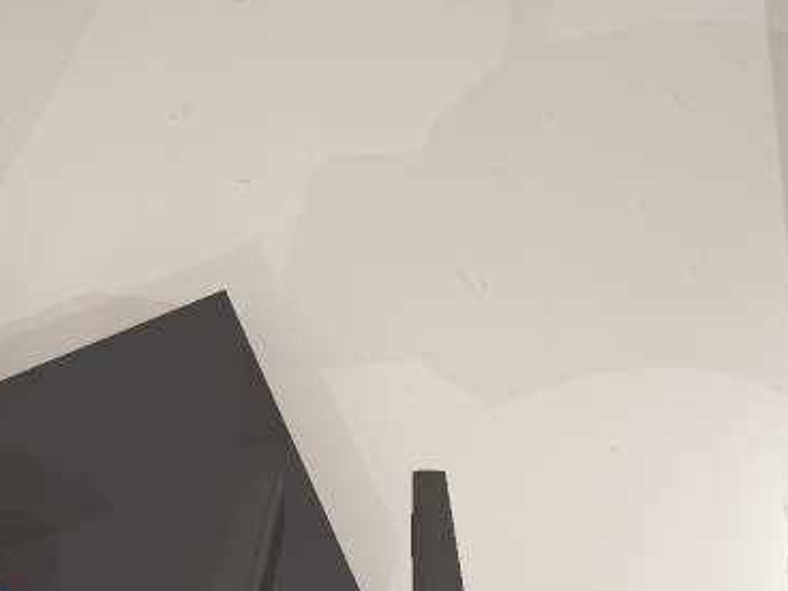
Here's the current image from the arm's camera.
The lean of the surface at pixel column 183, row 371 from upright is 90°.
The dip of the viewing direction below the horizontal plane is 69°.
